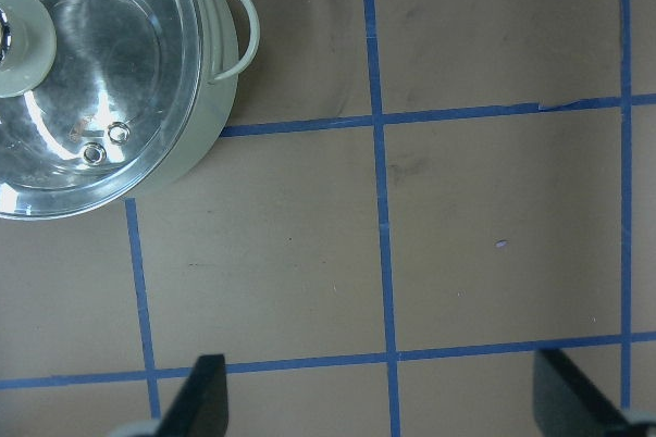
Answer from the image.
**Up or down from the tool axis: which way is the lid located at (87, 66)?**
up

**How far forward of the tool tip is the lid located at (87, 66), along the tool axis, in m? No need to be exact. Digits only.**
0.21

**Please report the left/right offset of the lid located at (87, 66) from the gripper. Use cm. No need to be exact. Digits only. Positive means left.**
19

